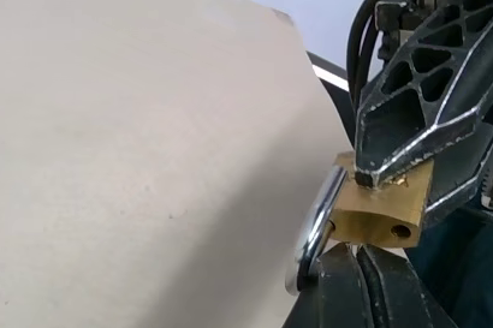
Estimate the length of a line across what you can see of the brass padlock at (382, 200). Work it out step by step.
Actual span ≈ 1.7 cm
Edge pixels: (338, 196), (425, 205)
Span in pixels = √((425 - 338)² + (205 - 196)²) = 87 px
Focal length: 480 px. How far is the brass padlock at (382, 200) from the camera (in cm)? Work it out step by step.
Depth = focal length × actual span / span in pixels = 480 × 1.7 / 87 = 9.4 cm
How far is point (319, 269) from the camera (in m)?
0.09
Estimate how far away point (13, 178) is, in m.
0.20
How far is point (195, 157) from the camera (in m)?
0.28
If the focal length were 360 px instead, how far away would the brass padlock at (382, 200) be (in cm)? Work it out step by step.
Depth = focal length × actual span / span in pixels = 360 × 1.7 / 87 = 7.0 cm
